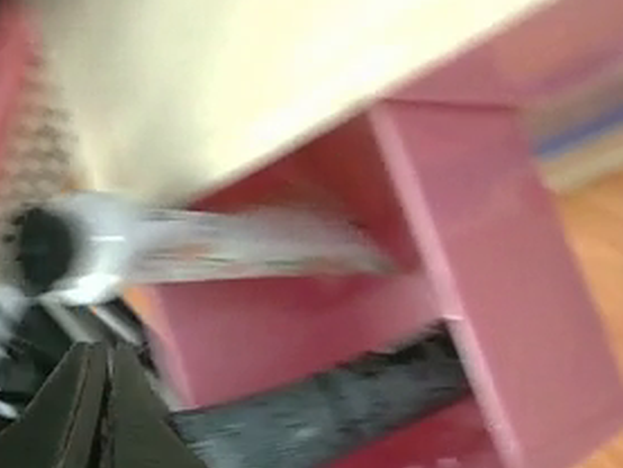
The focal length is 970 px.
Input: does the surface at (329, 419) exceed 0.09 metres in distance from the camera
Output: Yes
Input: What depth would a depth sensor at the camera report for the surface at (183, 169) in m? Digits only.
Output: 0.207
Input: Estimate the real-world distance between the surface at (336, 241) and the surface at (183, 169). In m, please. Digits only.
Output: 0.051
